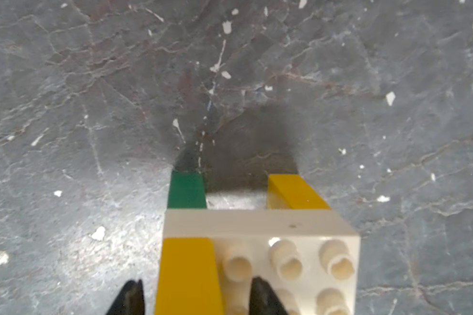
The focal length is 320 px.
Prompt: Quick question: the green brick at pixel (185, 190) or the yellow brick at pixel (188, 295), which is farther from the gripper's fingertips? Format: JSON
Response: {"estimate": "green brick"}

Prompt: Assuming the fingertips can cover 2 cm in a straight line, is the white brick at pixel (295, 270) close enough for them to reach? Format: JSON
Response: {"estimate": false}

